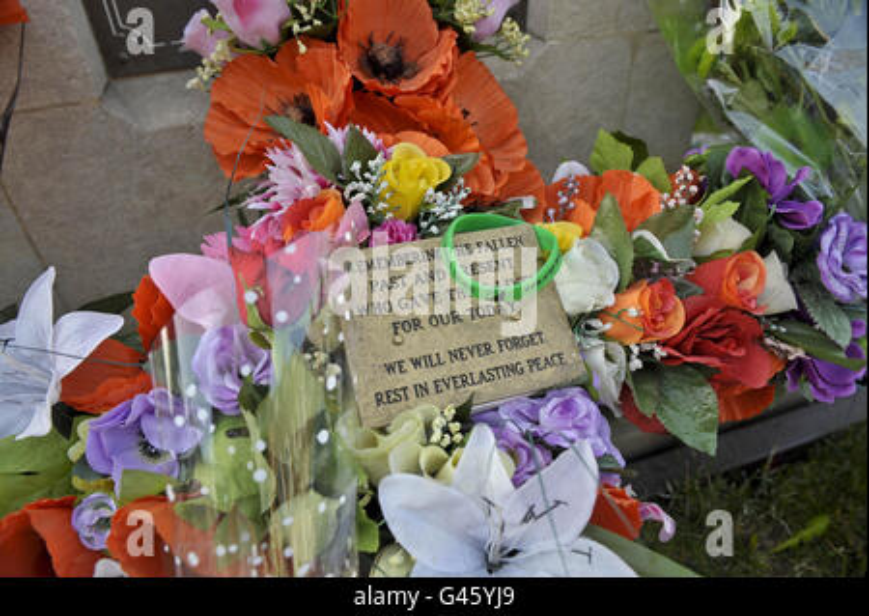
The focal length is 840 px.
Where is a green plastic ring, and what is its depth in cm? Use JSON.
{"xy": [499, 290], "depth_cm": 45.8}
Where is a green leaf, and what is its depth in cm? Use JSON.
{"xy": [638, 555], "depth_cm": 40.0}
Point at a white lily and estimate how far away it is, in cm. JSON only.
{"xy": [501, 518], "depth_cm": 38.7}
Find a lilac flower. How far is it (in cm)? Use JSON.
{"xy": [549, 427], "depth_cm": 43.0}
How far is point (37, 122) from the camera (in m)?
0.597
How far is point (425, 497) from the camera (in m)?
0.378
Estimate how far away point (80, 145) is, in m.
0.617
